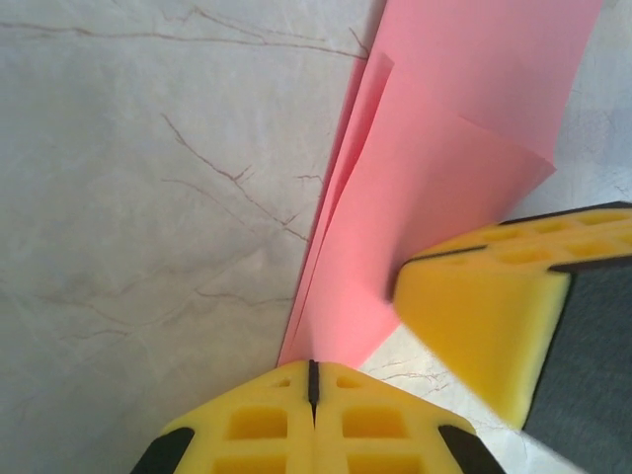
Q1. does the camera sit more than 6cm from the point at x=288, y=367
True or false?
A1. True.

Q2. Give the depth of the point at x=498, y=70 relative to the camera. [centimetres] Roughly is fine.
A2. 11cm from the camera.

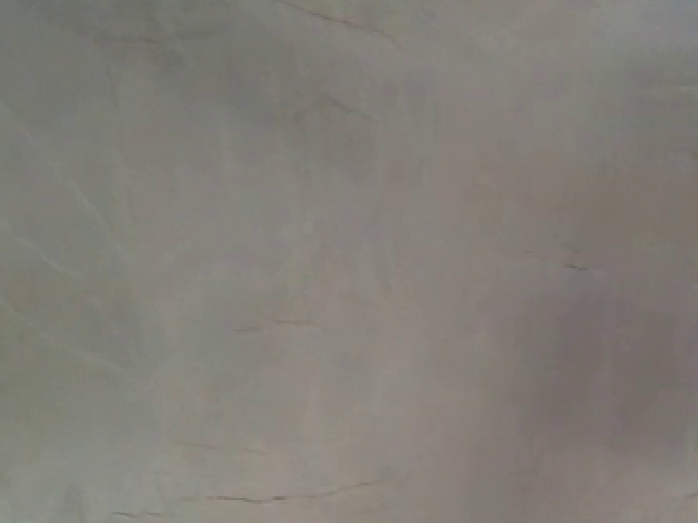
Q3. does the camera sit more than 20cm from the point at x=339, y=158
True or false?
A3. False.

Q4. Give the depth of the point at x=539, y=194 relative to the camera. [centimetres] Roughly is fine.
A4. 18cm from the camera.

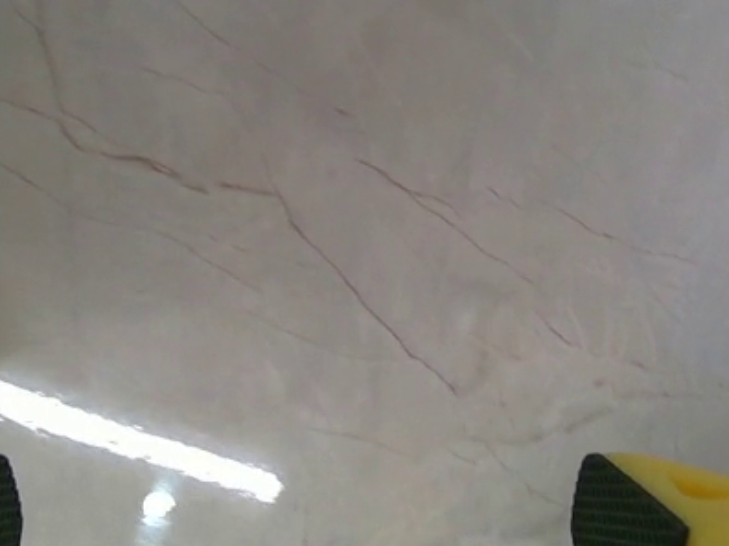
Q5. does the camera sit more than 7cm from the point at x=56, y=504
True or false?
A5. True.

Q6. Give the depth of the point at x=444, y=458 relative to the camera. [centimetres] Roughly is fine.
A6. 16cm from the camera.

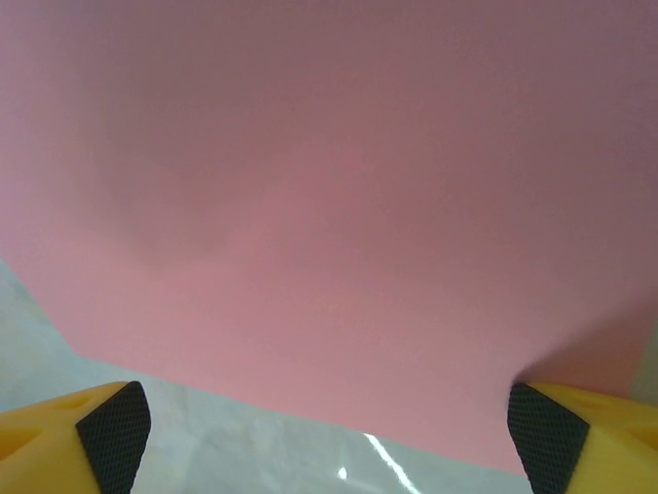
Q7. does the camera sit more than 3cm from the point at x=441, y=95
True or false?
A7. True.

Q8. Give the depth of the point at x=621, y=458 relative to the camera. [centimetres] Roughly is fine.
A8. 6cm from the camera.

